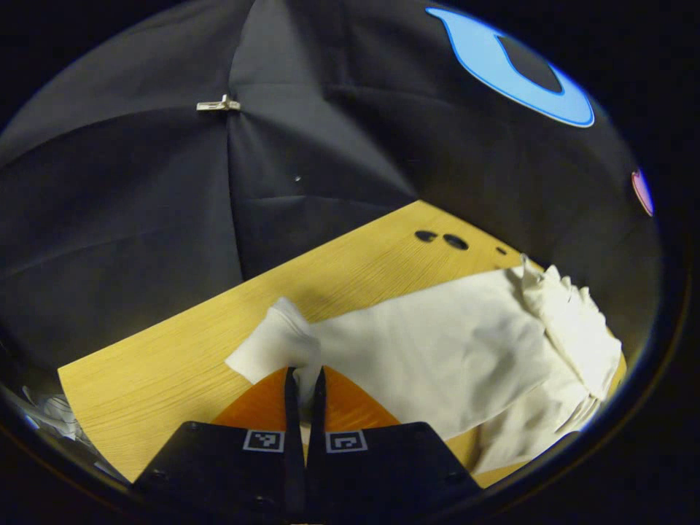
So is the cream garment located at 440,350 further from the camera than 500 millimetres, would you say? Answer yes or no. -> no
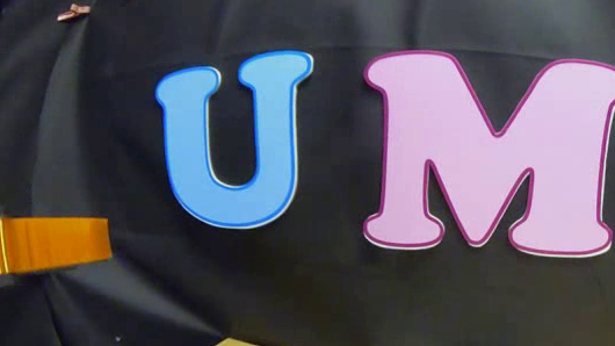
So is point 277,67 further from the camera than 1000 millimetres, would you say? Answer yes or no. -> no
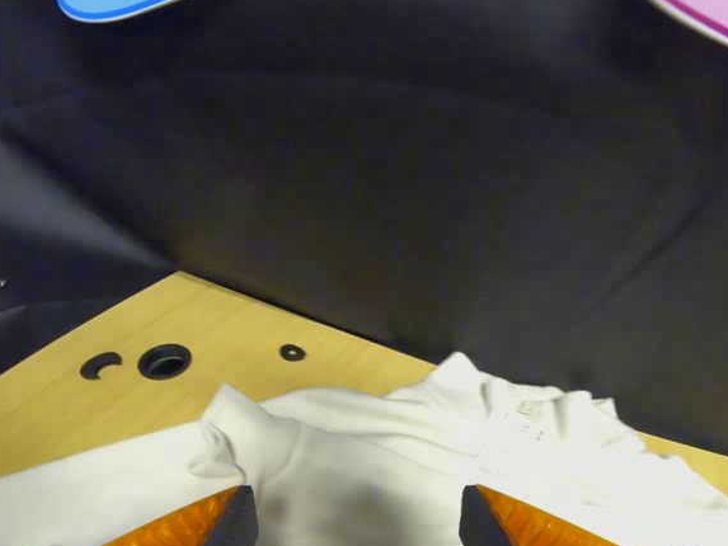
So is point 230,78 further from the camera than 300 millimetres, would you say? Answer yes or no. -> no
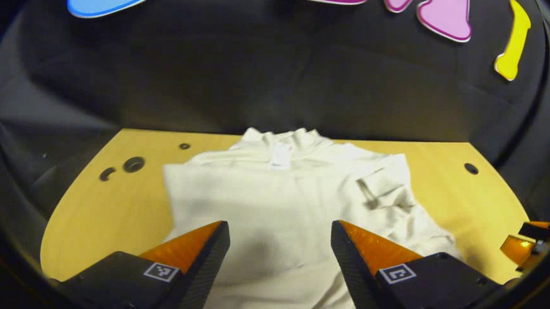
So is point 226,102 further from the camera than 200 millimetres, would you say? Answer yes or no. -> yes
